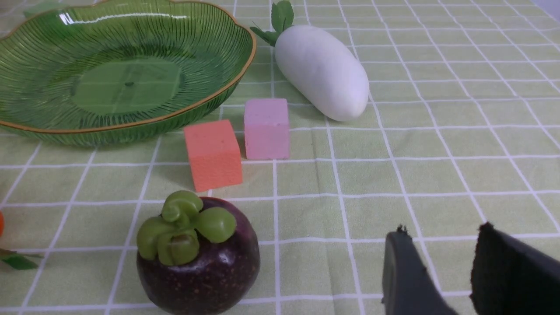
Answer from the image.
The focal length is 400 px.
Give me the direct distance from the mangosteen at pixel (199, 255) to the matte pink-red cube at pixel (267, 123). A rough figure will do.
Approximately 13 cm
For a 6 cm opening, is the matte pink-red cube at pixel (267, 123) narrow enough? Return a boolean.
True
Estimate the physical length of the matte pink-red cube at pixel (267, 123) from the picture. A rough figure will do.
Approximately 5 cm
